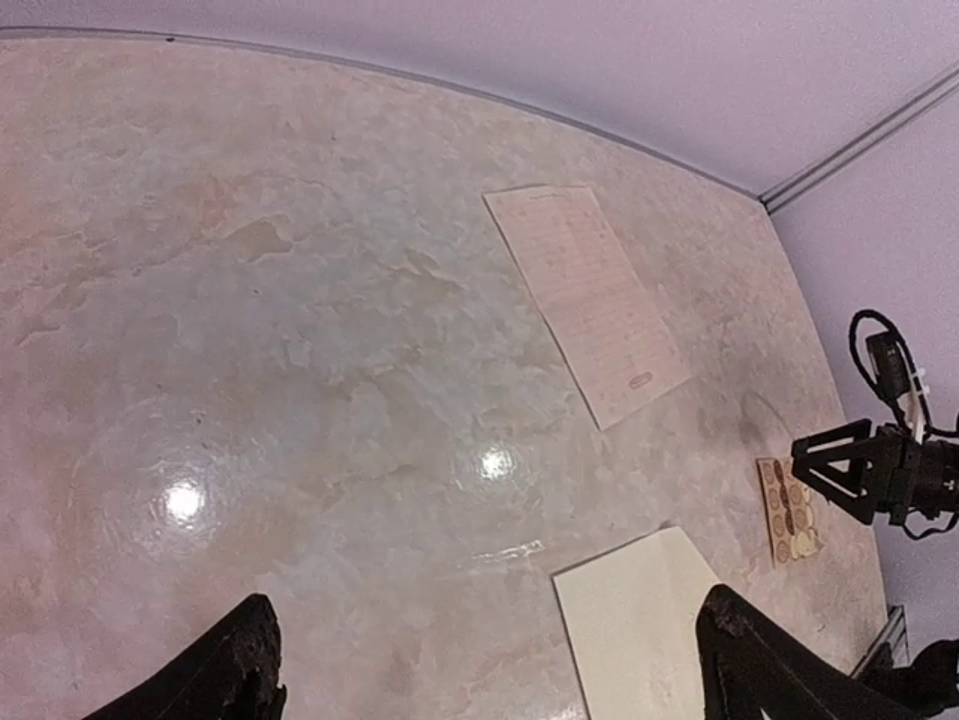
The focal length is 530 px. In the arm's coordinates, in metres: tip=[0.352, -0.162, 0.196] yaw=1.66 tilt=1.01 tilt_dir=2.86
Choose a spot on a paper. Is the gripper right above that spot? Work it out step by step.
Paper: pixel (615, 338)
Going straight down, the gripper lands at: (300, 604)
Error right in the image ≈ 0.237 m
Error up in the image ≈ 0.212 m
Image right, in the arm's axes = (cos(yaw), sin(yaw)) = (cos(1.66), sin(1.66)) = (-0.089, 0.996)
Image up, in the arm's axes = (-sin(yaw), cos(yaw)) = (-0.996, -0.089)
Move = error right * image right + error up * image up = 0.237 * (-0.089, 0.996) + 0.212 * (-0.996, -0.089) = (-0.232, 0.217) m
Target = tip + move = (0.352, -0.162) + (-0.232, 0.217) = (0.120, 0.055) m
Length of the move = sqrt((-0.232)^2 + 0.217^2) = 0.318 m
Lined up (within 0.02 m)? 0.318 >= 0.02, so no
